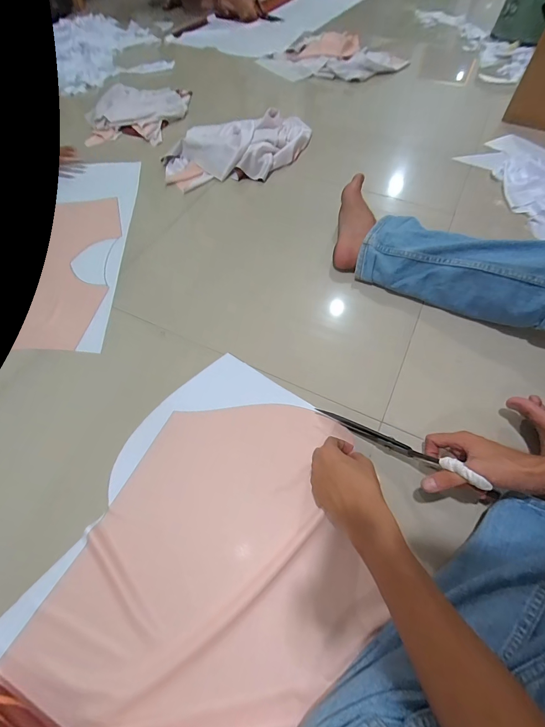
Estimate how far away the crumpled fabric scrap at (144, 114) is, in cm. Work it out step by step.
Edges: (94, 108), (184, 117)
Actual size ~ 29.4 cm
Size in pixels = sqrt((184 - 94)**2 + (117 - 108)**2) = 90 px
Focal length ~ 330 px
Depth = focal length * actual size / size in pixels = 330 * 29.4 / 90 = 107.8 cm
